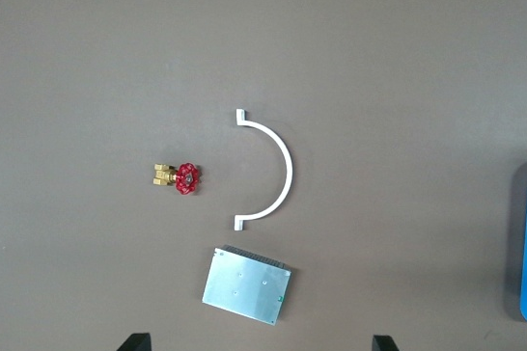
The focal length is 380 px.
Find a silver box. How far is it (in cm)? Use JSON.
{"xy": [246, 282], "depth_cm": 61.8}
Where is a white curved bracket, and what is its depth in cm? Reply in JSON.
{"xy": [241, 122], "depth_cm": 60.4}
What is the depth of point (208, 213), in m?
0.648
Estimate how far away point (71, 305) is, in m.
0.696
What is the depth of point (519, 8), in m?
0.556
